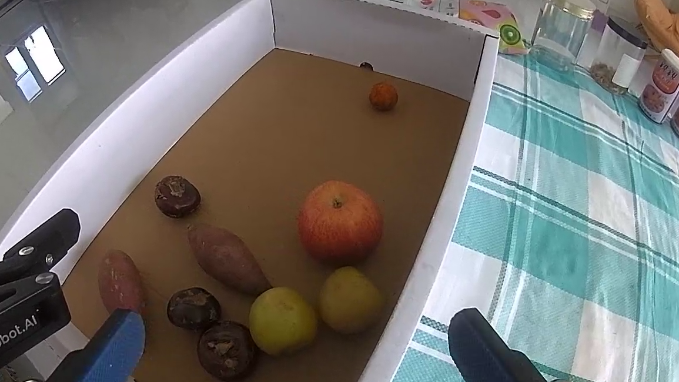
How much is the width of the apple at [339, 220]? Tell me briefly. 65 millimetres wide.
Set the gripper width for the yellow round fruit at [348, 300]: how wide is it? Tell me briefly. Around 46 millimetres across.
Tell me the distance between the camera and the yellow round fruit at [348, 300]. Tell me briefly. 241 millimetres from the camera.
